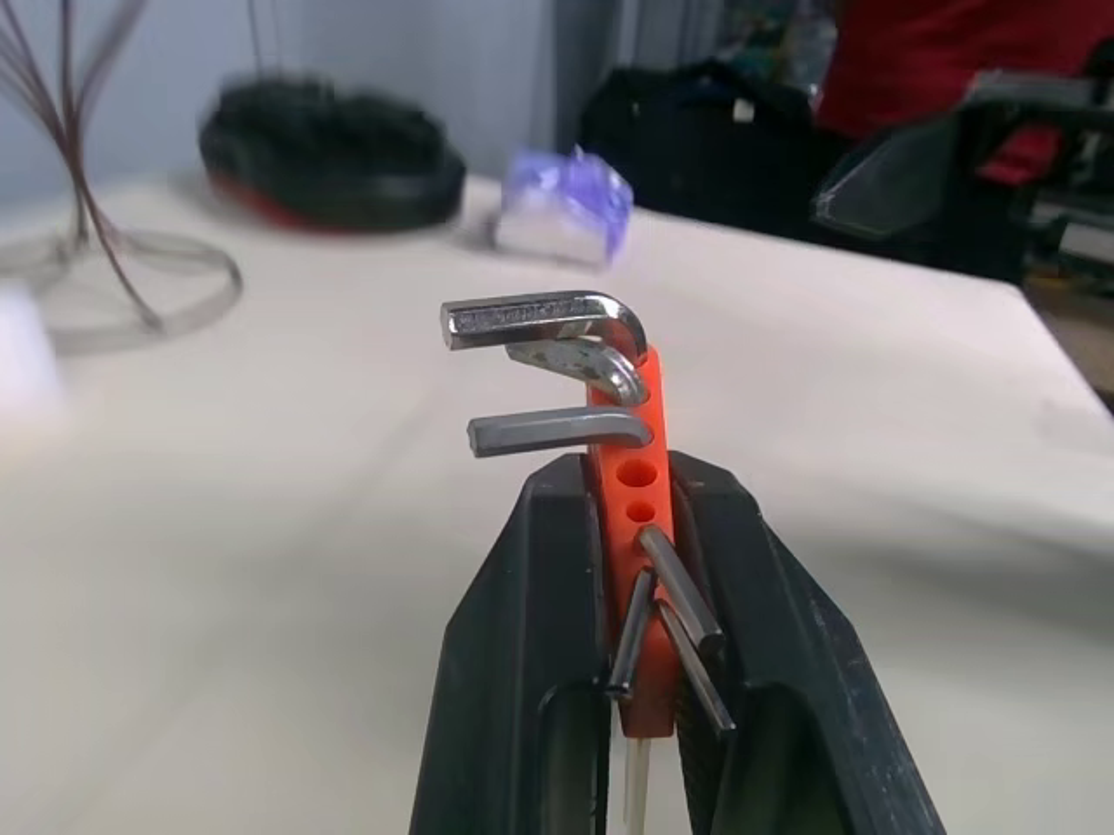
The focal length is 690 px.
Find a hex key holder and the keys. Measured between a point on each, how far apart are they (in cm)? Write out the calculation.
Hex key holder: pixel (630, 491), depth ≈ 7.8 cm
Keys: pixel (538, 320), depth ≈ 8.2 cm
Difference in the image plane ≈ 2.2 cm
Depth difference = 8.2 - 7.8 = 0.4 cm
Total distance = √(difference in the image plane² + depth difference²) = √(2.2² + 0.4²) = 2.2 cm
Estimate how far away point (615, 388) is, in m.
0.08
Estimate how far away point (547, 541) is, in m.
0.07
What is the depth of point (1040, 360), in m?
0.51
